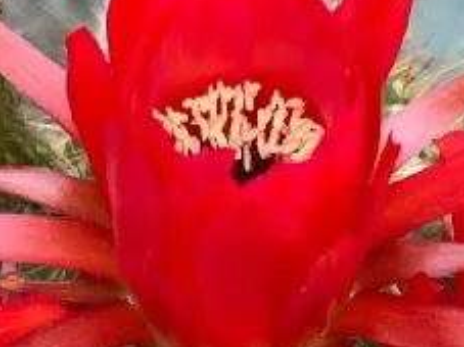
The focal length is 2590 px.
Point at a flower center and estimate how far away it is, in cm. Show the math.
Pixel: (244, 127)
Edges: (156, 115), (321, 135)
Size in pixels = √((321 - 156)² + (135 - 115)²) = 166 px
Real size ≈ 2.5 cm
Distance = focal length × real size / size in pixels = 2590 × 2.5 / 166 = 39.0 cm
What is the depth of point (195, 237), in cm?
36.0
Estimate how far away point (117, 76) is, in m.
0.368
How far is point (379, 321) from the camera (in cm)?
37.8
